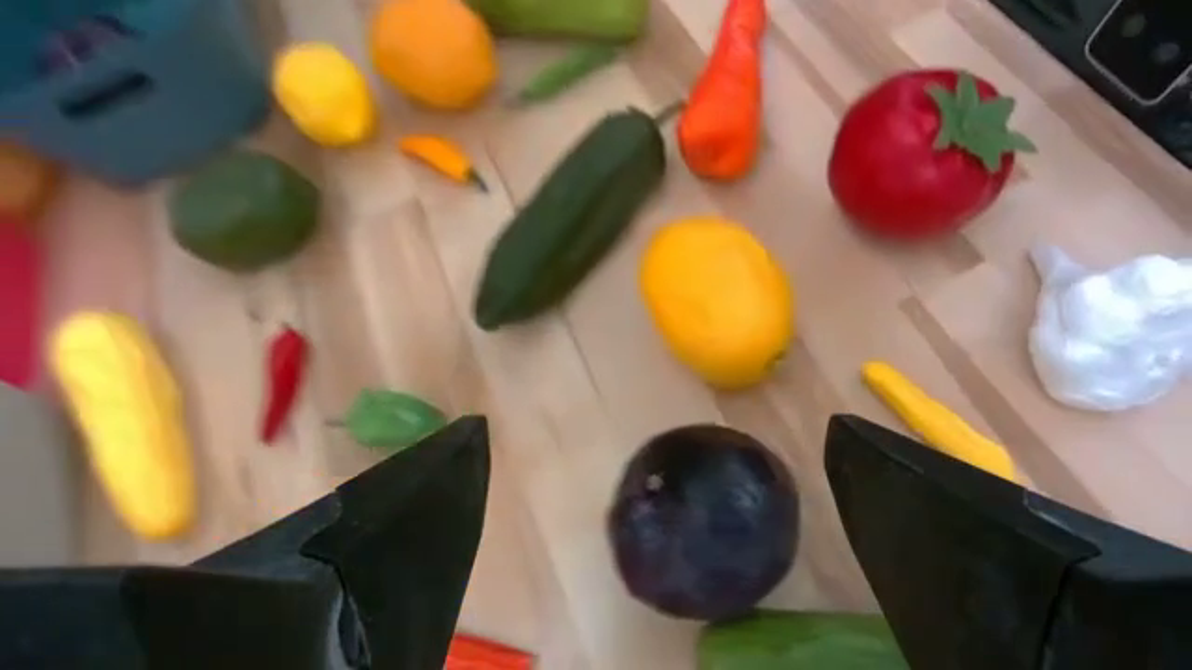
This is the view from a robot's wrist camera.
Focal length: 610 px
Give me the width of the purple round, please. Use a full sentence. The width across the purple round works out to 6 cm.
